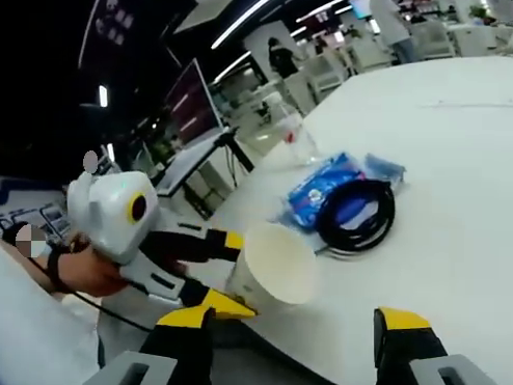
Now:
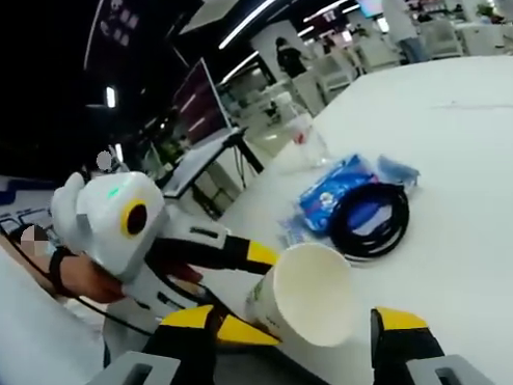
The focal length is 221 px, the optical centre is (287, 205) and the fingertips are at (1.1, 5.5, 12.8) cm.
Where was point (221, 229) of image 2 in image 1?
[204, 224]
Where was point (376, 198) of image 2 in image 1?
[363, 194]
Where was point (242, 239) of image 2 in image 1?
[222, 231]
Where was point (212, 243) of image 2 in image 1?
[197, 234]
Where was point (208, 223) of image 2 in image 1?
[199, 217]
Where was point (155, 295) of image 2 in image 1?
[149, 275]
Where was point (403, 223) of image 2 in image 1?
[389, 218]
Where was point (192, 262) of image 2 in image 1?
[183, 255]
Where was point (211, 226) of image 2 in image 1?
[197, 222]
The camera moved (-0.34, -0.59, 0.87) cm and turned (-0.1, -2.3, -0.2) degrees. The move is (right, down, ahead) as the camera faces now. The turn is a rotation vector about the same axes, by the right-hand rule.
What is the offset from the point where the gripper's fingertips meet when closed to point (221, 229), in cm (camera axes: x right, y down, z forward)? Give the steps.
In image 1: (204, 224)
Lens distortion: small
Without the rotation = (204, 224) rotated by (0.1, 2.3, 0.2) degrees = (214, 223)
Parallax in x = 214 - 221 = -7 px, too small to triangulate
Depth by eye: about 18.9 cm
Right of the camera: about -5.9 cm
Down from the camera: about 2.1 cm
From the fingertips = (right, down, depth) - fingertips = (-5.9, 2.1, 18.9) - (1.1, 5.5, 12.8) = (-7.0, -3.4, 6.1) cm
Between the fingers? no
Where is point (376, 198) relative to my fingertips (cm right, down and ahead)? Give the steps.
In image 1: (363, 194)
Lens distortion: small
Without the rotation = (363, 194) rotated by (0.1, 2.3, 0.2) degrees = (373, 194)
Parallax in y = 194 - 198 = -4 px, too small to triangulate
Depth by eye: about 29.4 cm
Right of the camera: about 12.5 cm
Down from the camera: about -1.0 cm
From the fingertips = (right, down, depth) - fingertips = (12.5, -1.0, 29.4) - (1.1, 5.5, 12.8) = (11.4, -6.5, 16.6) cm
Between the fingers? no
